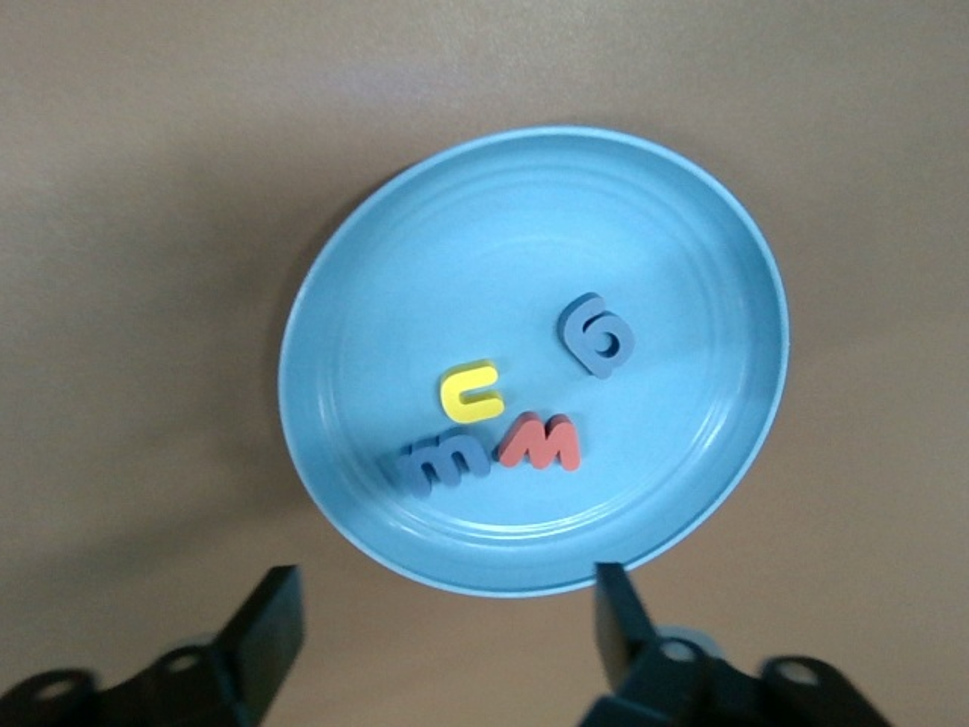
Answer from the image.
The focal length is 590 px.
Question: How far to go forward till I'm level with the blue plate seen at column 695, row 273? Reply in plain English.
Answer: Approximately 75 millimetres.

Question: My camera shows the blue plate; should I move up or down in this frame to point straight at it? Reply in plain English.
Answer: Up, toward the blue plate.

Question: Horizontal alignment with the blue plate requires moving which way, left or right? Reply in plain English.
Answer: Right, no doubt.

